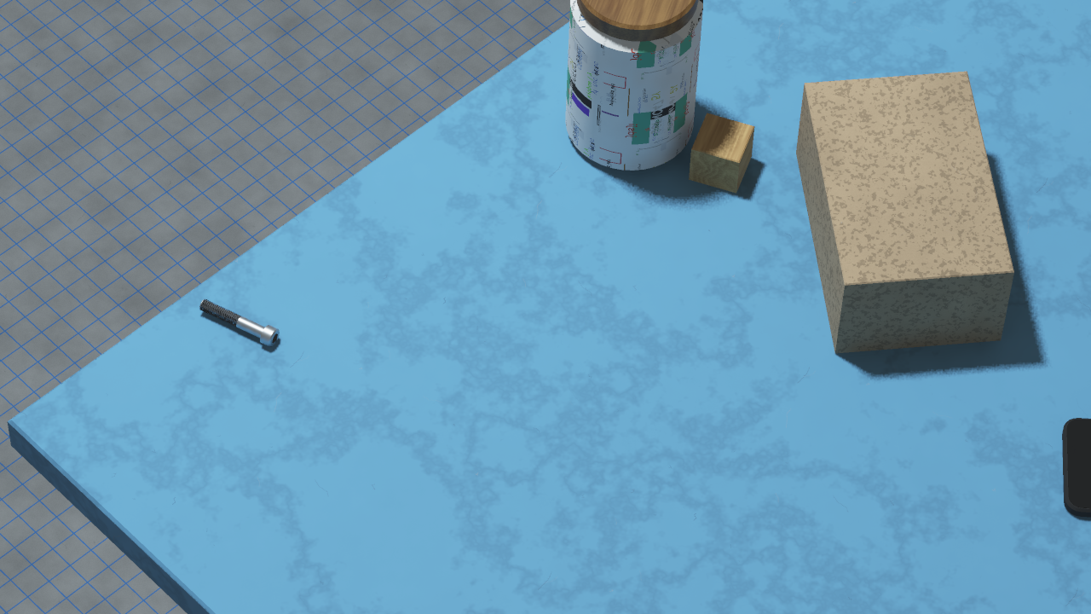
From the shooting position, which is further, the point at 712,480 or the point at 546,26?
the point at 546,26

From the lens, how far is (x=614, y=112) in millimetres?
2429

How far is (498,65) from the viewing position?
3.735 m

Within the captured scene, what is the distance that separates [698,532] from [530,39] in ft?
4.920

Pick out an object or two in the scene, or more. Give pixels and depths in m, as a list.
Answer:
- bolt (241, 322): 2.389 m
- cube (721, 153): 2.450 m

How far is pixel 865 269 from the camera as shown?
2346mm

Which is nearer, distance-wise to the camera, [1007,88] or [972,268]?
[972,268]

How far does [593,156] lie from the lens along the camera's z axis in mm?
2474

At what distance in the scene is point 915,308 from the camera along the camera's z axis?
236.7 cm

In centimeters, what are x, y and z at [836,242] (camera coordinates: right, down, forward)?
(18.0, -4.0, 235.9)

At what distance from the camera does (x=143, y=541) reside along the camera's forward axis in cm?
230.1

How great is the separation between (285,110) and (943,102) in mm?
1365

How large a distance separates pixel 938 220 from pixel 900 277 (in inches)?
2.05

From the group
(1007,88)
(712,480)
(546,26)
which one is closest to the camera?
(712,480)

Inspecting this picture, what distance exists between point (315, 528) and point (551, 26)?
4.987ft

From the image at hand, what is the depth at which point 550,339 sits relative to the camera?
239.8 centimetres

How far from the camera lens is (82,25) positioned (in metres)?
3.754

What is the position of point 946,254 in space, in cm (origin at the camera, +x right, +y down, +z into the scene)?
(24.7, -3.2, 235.4)
